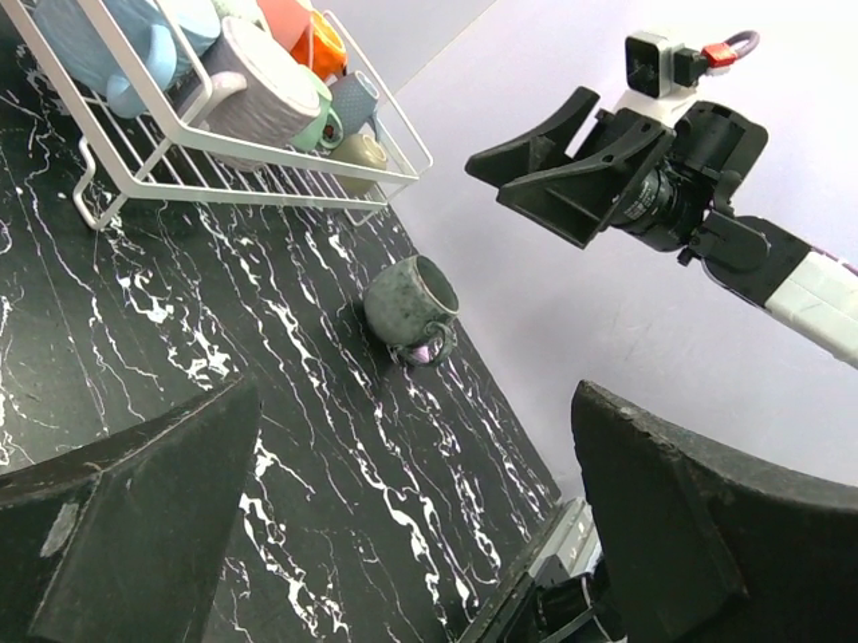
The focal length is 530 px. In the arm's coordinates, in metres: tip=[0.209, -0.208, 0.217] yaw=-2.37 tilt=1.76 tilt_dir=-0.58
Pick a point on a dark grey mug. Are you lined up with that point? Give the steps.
Dark grey mug: pixel (409, 302)
Where the gripper would land if lowered straight down: (53, 629)
Gap right in the picture ≈ 0.132 m
Gap up in the picture ≈ 0.358 m
Picture right, in the arm's axes = (cos(yaw), sin(yaw)) = (cos(-2.37), sin(-2.37)) = (-0.717, -0.697)
Picture up, in the arm's axes = (-sin(yaw), cos(yaw)) = (0.697, -0.717)
Move = gap right × picture right + gap up × picture up = 0.132 × (-0.717, -0.697) + 0.358 × (0.697, -0.717) = (0.155, -0.349) m
New position = tip + move = (0.209, -0.208) + (0.155, -0.349) = (0.364, -0.557) m
Distance to move = √(0.155² + (-0.349)²) = 0.382 m
Lined up (within 0.02 m)? 0.382 ≥ 0.02, so no
